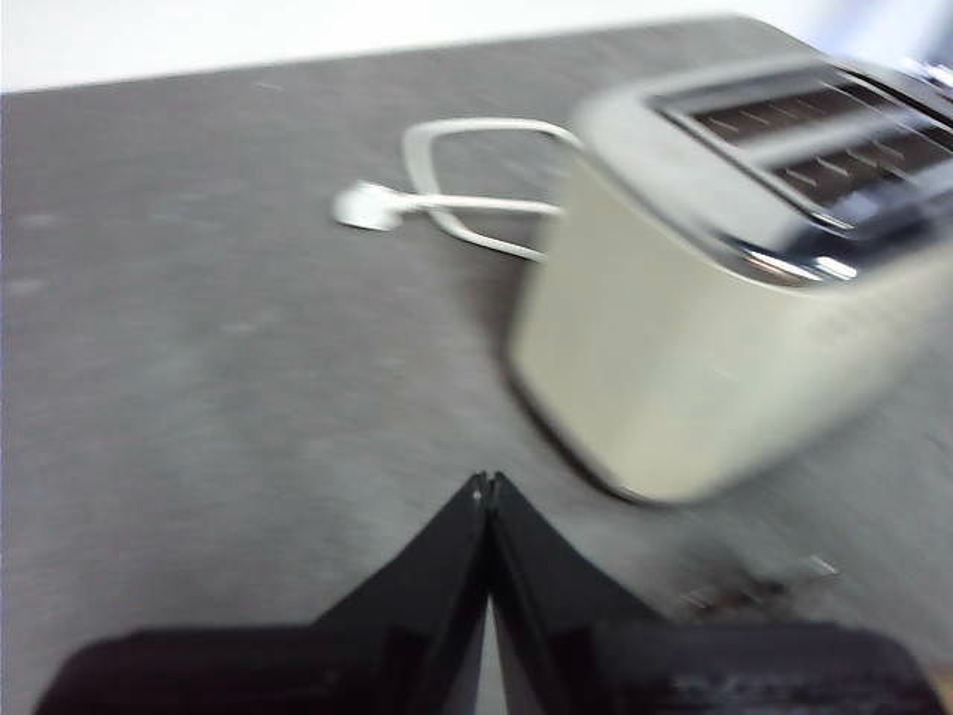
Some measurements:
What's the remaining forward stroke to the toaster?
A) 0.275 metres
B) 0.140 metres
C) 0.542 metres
B
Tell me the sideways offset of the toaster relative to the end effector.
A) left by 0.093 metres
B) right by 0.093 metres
B
